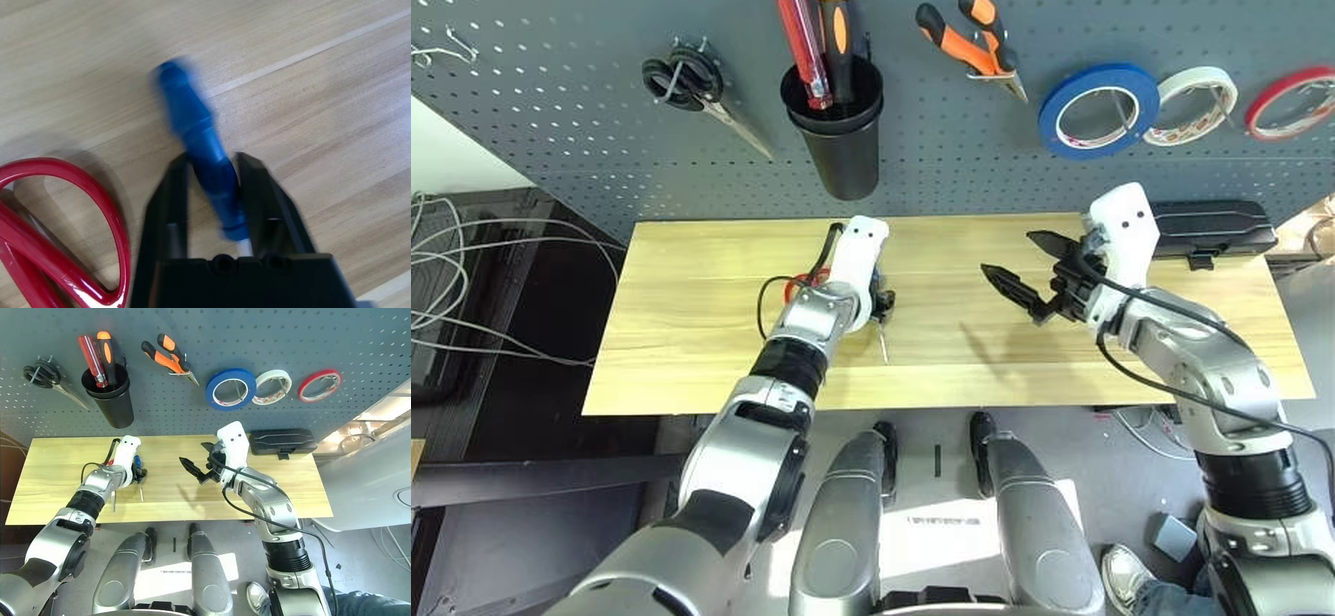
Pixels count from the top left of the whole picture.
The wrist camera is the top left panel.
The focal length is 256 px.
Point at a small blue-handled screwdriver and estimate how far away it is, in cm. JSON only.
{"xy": [196, 128], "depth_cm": 12.1}
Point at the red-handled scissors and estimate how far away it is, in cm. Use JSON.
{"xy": [70, 244], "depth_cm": 14.6}
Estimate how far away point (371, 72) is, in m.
0.15
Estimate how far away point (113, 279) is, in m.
0.15
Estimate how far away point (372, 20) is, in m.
0.14
